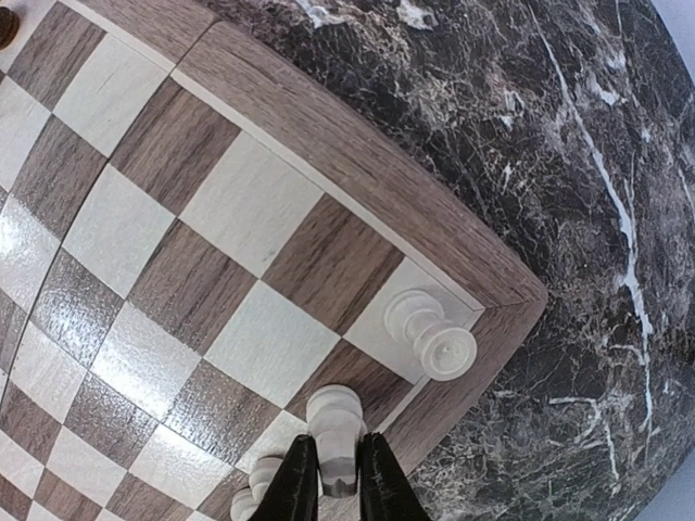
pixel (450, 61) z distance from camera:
128 mm
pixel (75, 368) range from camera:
100 mm
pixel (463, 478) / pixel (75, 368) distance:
183 mm
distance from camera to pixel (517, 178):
140 mm
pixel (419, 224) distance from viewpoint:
107 mm
